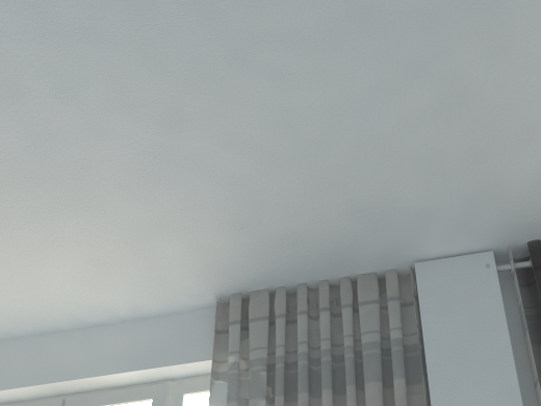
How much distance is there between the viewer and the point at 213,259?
14.3ft

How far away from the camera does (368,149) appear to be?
3.83 m

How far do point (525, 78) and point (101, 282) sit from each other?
221cm

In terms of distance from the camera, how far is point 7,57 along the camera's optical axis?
3.53 meters

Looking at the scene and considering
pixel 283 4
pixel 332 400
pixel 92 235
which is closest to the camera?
pixel 283 4

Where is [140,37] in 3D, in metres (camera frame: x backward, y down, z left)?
(-3.45, -0.60, 0.47)

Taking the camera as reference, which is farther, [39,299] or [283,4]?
[39,299]

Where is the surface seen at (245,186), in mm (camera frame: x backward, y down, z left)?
(-3998, -69, 108)

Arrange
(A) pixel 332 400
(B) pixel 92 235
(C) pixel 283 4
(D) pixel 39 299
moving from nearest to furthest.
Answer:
(C) pixel 283 4 → (A) pixel 332 400 → (B) pixel 92 235 → (D) pixel 39 299

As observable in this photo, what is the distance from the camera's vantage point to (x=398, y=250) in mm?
4288

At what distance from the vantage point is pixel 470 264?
4.24 metres

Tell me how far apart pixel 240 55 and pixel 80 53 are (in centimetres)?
59

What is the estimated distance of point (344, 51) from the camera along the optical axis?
136 inches

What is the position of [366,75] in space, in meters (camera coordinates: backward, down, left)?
(-3.55, -0.49, -0.37)

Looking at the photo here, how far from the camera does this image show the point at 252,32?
341cm

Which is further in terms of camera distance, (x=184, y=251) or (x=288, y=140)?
(x=184, y=251)

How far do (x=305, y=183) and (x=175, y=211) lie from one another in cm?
60

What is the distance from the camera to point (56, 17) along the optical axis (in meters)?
3.39

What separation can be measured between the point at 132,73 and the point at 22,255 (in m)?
1.24

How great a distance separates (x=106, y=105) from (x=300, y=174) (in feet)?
2.77

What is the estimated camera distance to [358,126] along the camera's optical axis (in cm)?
373

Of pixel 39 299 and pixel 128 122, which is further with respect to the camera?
pixel 39 299

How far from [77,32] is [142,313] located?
1699mm
